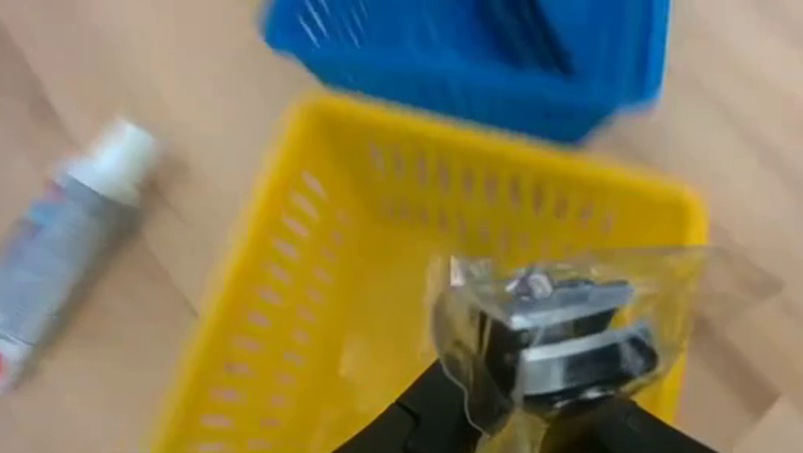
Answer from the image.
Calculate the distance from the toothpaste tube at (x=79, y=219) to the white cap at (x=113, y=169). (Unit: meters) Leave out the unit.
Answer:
0.021
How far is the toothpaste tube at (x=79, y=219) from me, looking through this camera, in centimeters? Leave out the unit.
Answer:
16.9
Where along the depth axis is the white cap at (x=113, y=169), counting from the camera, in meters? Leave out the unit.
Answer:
0.174
